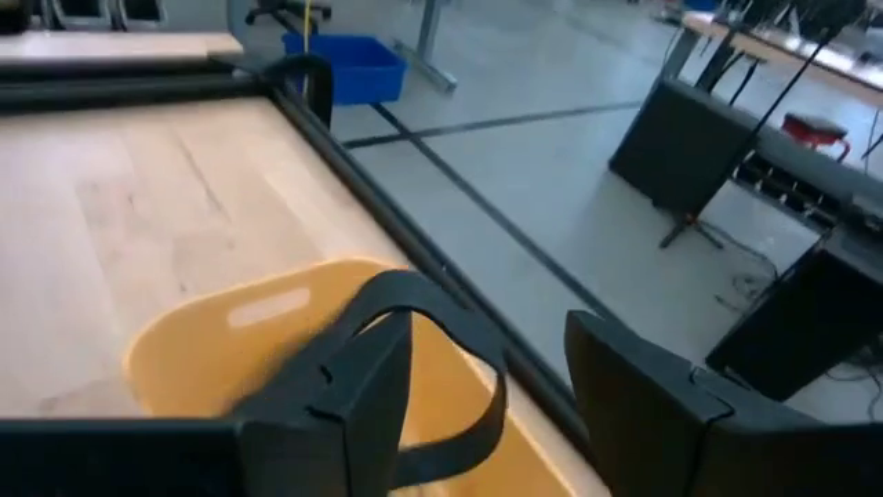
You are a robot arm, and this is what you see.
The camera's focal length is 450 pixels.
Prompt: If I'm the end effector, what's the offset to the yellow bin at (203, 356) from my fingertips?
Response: 0.137m to the left, then 0.077m down, then 0.102m forward.

